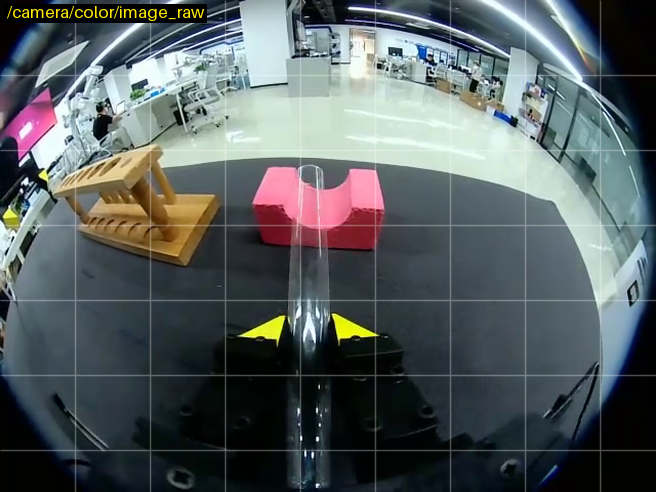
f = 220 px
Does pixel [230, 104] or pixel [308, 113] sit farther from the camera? pixel [230, 104]
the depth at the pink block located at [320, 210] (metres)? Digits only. 0.14
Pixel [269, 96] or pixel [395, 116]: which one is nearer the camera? pixel [395, 116]
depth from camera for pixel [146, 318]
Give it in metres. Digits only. 0.11
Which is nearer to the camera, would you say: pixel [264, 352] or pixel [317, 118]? pixel [264, 352]
